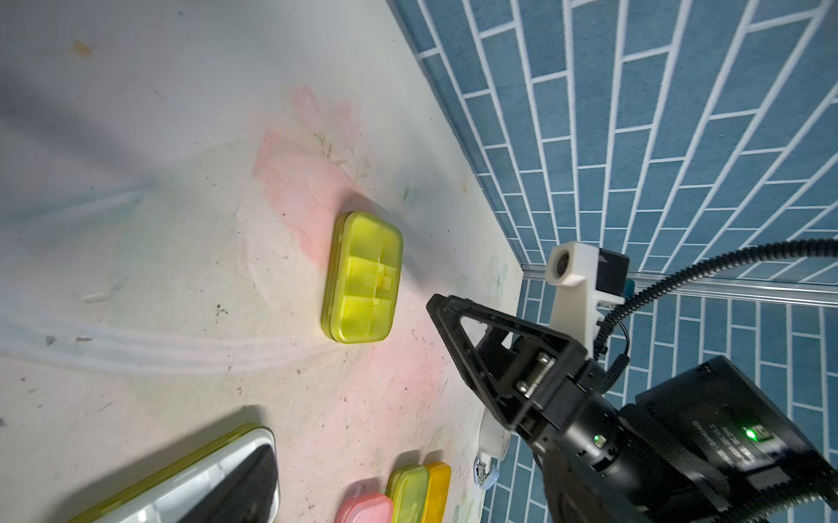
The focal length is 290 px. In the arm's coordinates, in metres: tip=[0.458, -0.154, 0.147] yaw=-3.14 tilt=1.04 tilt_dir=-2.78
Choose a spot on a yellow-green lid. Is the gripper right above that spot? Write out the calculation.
Yellow-green lid: at (365, 262)
Going straight down, the gripper lands at: (208, 355)
Gap right in the image ≈ 0.110 m
Gap up in the image ≈ 0.039 m
Image right, in the arm's axes = (cos(yaw), sin(yaw)) = (cos(-3.14), sin(-3.14)) = (-1.000, -0.002)
Image up, in the arm's axes = (-sin(yaw), cos(yaw)) = (0.002, -1.000)
Move = gap right × image right + gap up × image up = 0.110 × (-1.000, -0.002) + 0.039 × (0.002, -1.000) = (-0.110, -0.039) m
Goal = tip + move = (0.458, -0.154) + (-0.110, -0.039) = (0.348, -0.193) m
Distance to move = √((-0.110)² + (-0.039)²) = 0.117 m
Lined up (within 0.02 m)? 0.117 ≥ 0.02, so no
